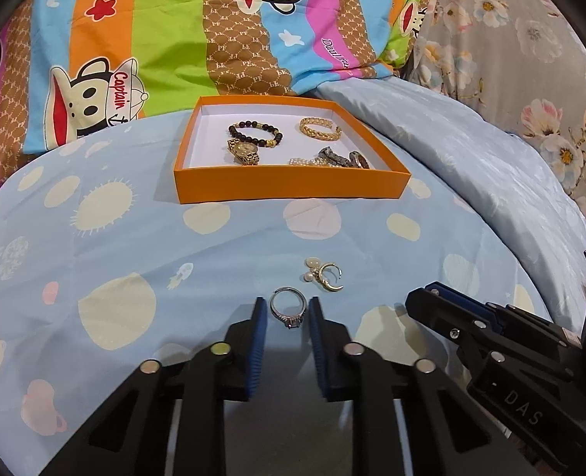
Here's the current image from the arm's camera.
Q: camera to the spot at pixel <241, 158> distance pls
A rough figure will do. Reply in plain English.
A: Depth: 22 cm.
Q: In this picture, how far from the camera is the spot at pixel <229, 311>? A rough figure will do. Reply in plain English.
A: It's roughly 12 cm from the lens.
Q: What's the distance from my viewpoint to the spot at pixel <204, 304>? A rough figure will do. Reply in plain English.
A: It's 12 cm away.
Q: Please tell me the depth of the spot at pixel <409, 243> as seen from the camera. A rough figure will do. Reply in plain English.
A: Depth: 18 cm.
